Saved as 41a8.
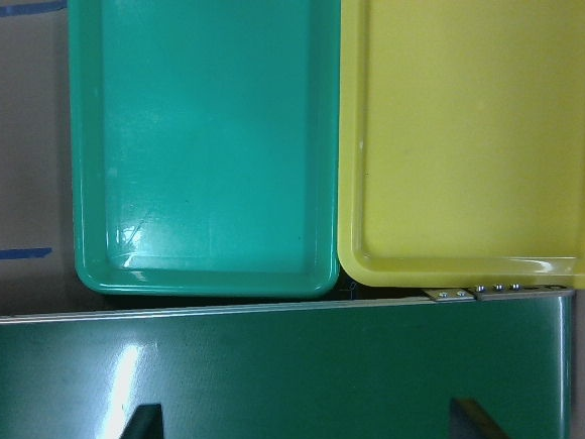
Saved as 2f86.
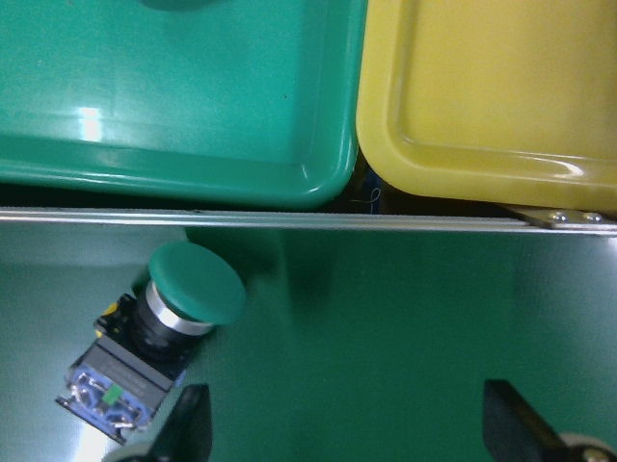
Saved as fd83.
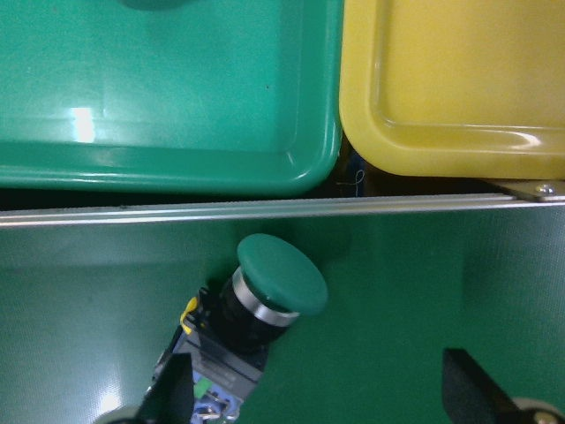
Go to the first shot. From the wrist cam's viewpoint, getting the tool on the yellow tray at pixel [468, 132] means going up.
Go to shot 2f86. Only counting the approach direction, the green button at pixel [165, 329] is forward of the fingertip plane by 0.006 m.
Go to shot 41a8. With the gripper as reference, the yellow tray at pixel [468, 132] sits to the right.
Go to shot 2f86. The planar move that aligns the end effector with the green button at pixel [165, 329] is 0.065 m left and 0.021 m up.
